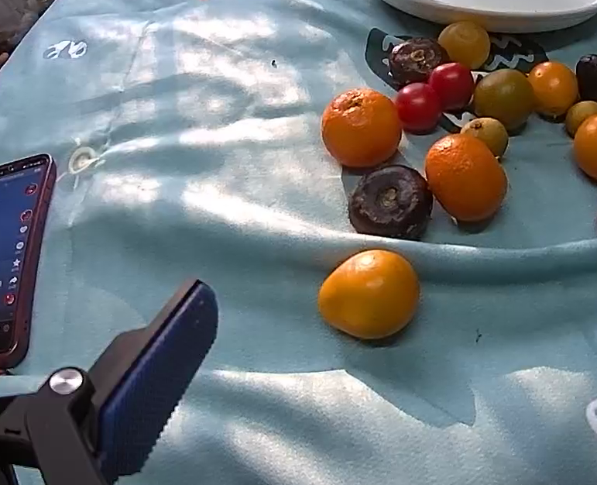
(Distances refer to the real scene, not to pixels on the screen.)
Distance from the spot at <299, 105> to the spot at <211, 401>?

204 millimeters

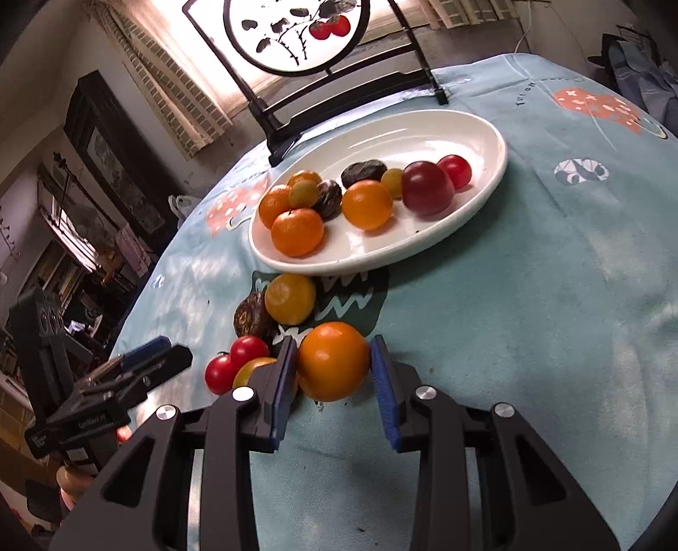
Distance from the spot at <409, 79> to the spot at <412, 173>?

366 millimeters

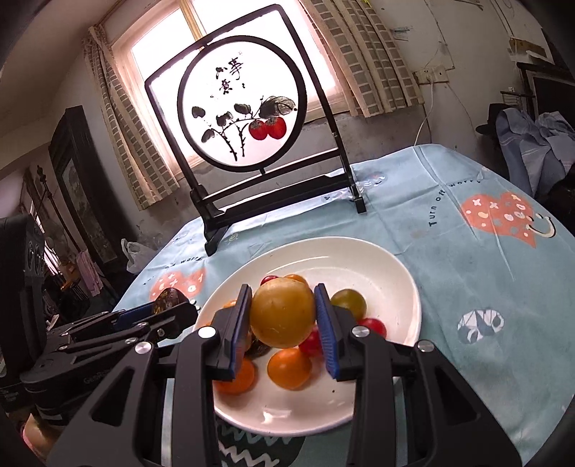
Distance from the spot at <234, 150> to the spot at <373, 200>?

308 millimeters

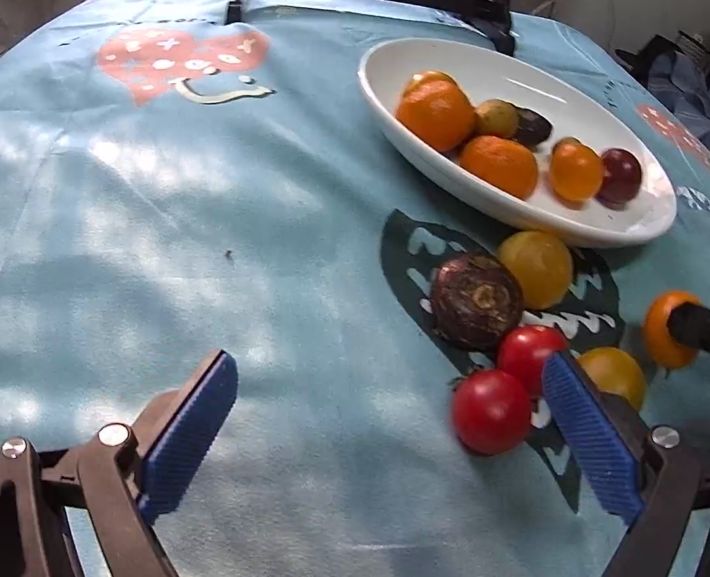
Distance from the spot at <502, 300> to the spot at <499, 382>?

42 millimeters

